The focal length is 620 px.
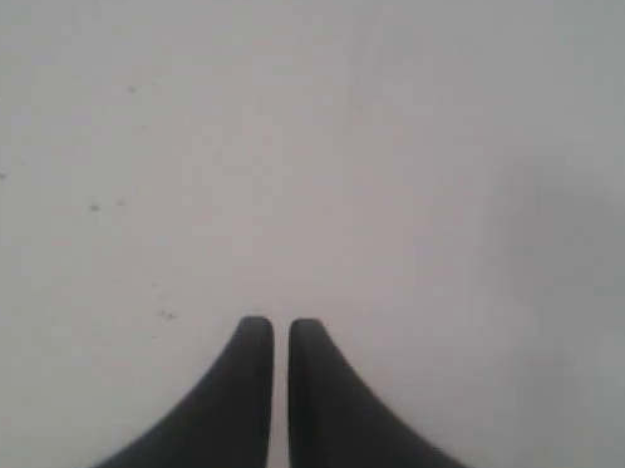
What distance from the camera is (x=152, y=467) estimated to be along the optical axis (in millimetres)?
65

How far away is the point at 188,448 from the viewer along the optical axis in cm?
7.0

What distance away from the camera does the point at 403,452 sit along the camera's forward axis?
0.235ft

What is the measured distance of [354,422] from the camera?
0.079 m

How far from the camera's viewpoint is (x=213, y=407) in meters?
0.081

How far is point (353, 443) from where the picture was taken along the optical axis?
0.073 m

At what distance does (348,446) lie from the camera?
73mm

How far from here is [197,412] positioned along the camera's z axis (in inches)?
3.13
